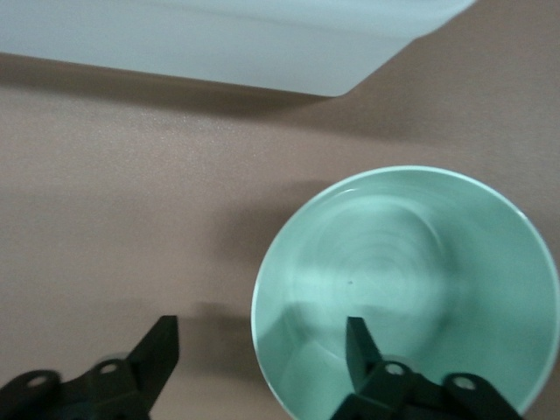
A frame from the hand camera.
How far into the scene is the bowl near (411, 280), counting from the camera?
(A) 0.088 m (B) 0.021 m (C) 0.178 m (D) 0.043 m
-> (C) 0.178 m
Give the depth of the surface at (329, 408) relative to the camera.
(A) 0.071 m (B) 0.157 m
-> (B) 0.157 m
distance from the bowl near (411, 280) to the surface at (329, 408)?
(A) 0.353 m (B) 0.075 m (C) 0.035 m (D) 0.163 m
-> (B) 0.075 m
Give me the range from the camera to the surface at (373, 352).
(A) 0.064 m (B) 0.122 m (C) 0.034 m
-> (B) 0.122 m
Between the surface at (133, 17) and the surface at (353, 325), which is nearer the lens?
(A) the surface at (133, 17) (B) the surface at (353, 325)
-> (A) the surface at (133, 17)
